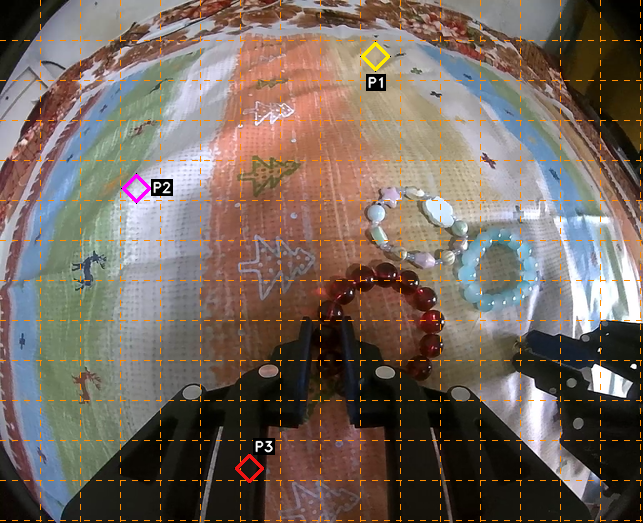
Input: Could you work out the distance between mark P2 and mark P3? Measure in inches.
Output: 7.4
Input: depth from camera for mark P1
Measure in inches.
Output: 9.7
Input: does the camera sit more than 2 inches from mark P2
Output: Yes
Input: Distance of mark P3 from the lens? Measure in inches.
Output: 1.6
